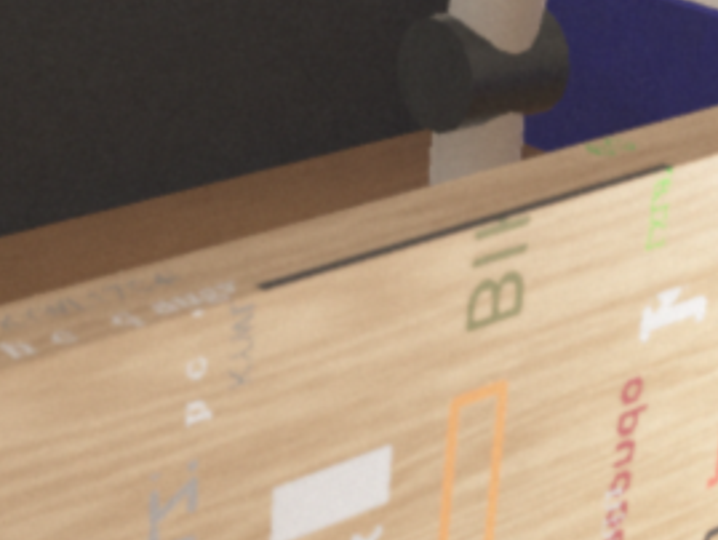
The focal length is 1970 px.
(1) is the camera less than 4 metres away from the point at column 415, row 175
Solution: yep
(2) is the camera less than 1.1 metres away from the point at column 447, row 172
Solution: nope
(3) is the camera less than 0.1 metres away from the point at column 190, row 399
Solution: nope
(4) is the camera less than 0.7 metres away from the point at column 294, row 362
Solution: yep
(5) is the camera less than 0.71 metres away from the point at column 607, row 322
Solution: yep
(6) is the camera less than 3 metres away from the point at column 527, row 76
Solution: yep
(7) Depth of the point at column 465, row 14 from the viewer in meters? Leave out the unit.
Solution: 1.41
